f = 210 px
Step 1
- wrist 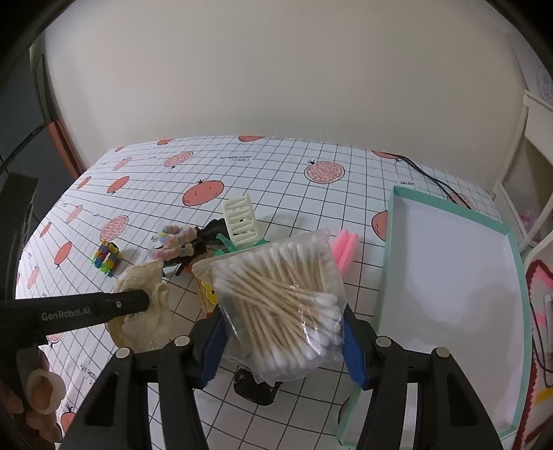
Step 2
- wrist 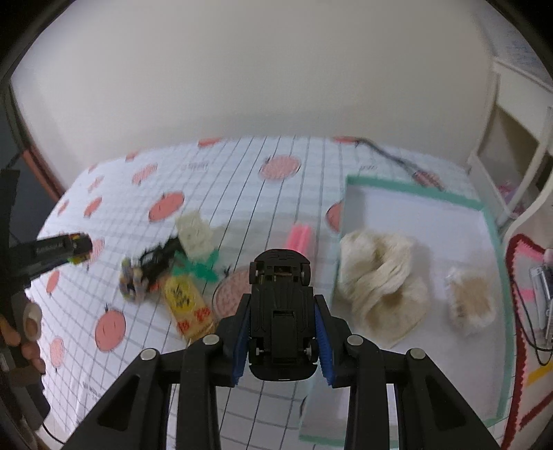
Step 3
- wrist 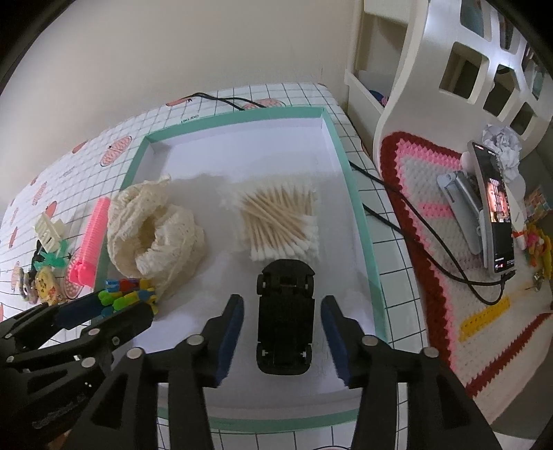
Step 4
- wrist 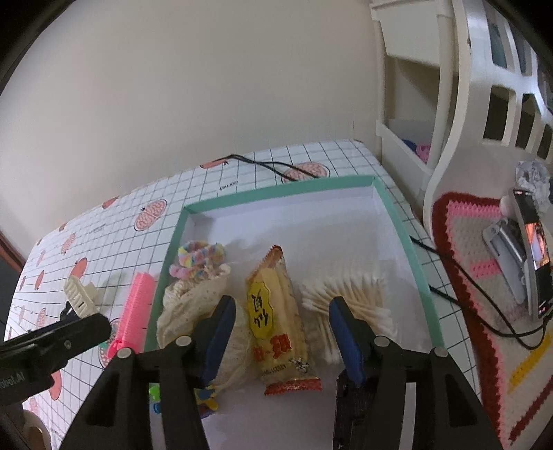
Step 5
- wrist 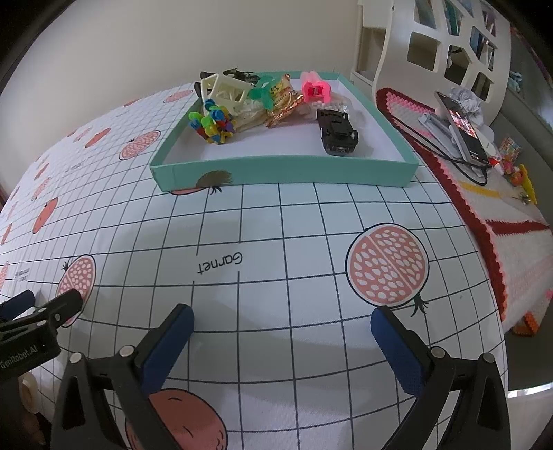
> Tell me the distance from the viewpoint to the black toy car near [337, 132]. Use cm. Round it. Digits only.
17
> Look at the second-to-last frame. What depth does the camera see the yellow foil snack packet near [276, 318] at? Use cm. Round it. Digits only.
12
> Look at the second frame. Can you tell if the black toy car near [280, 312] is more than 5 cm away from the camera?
Yes
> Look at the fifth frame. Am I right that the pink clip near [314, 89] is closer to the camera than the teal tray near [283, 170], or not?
No
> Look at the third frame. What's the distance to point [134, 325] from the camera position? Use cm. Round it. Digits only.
9
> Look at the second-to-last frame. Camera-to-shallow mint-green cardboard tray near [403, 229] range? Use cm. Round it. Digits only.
16
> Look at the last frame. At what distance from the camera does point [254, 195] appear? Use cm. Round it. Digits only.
16
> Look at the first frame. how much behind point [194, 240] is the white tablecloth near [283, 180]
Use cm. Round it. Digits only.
10
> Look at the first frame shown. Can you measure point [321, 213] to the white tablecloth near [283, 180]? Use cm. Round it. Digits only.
9
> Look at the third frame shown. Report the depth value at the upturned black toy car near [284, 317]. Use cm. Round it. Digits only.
10
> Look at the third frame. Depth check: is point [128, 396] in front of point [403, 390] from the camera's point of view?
Yes
